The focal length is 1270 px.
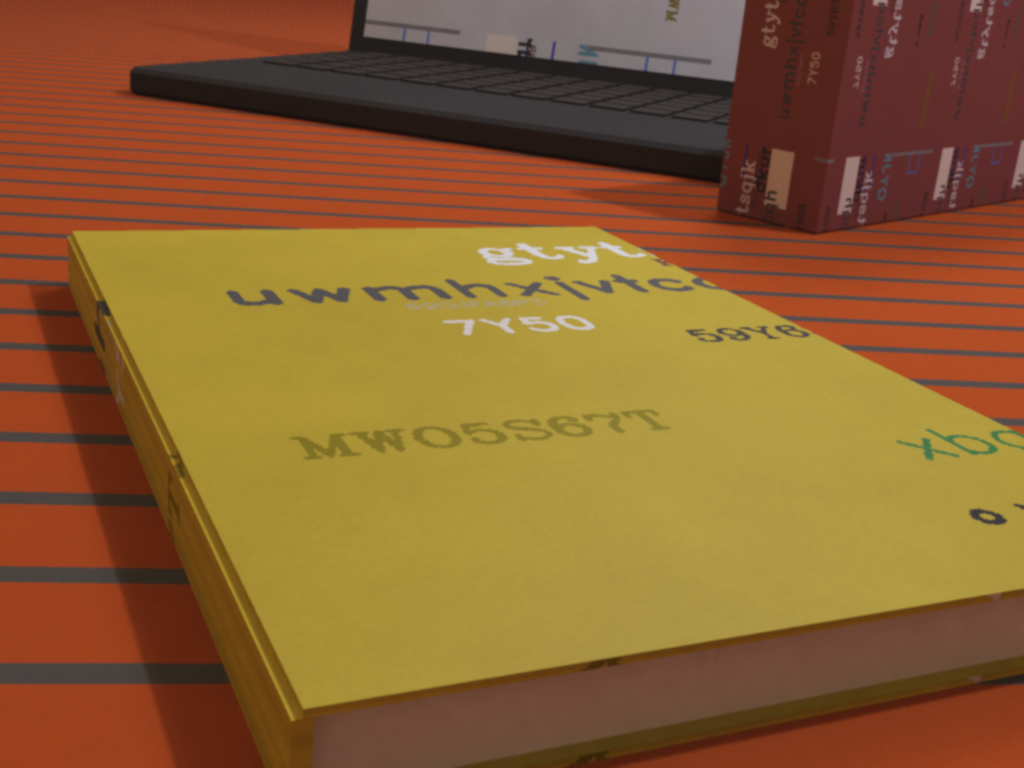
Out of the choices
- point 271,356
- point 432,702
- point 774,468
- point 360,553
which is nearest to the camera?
point 432,702

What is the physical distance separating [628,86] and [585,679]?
568 millimetres

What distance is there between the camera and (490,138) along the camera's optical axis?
1.638ft

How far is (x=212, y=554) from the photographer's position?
139 mm

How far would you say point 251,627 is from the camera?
0.409 ft

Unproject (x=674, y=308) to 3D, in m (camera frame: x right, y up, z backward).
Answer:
(0.032, 0.015, -0.249)

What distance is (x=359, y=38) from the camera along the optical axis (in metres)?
0.73

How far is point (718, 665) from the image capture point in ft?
0.43

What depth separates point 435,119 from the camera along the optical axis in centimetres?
50.6

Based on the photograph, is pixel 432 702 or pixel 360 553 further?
pixel 360 553

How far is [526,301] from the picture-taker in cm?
24.5

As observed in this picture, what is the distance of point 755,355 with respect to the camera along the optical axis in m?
0.22

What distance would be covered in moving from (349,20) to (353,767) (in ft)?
3.67

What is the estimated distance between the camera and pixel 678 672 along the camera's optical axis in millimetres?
130

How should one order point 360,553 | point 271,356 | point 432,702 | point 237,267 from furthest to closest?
point 237,267 → point 271,356 → point 360,553 → point 432,702

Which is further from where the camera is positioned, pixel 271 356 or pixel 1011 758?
pixel 271 356

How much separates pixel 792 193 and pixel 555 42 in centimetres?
32.3

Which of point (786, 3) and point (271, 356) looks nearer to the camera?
point (271, 356)

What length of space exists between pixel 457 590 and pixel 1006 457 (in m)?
0.10

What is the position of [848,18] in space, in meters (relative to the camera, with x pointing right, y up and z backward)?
(0.099, 0.107, -0.372)

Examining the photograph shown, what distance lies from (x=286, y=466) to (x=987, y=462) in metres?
0.10

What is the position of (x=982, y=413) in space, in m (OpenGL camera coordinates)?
(0.090, -0.006, -0.242)

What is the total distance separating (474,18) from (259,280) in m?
0.49
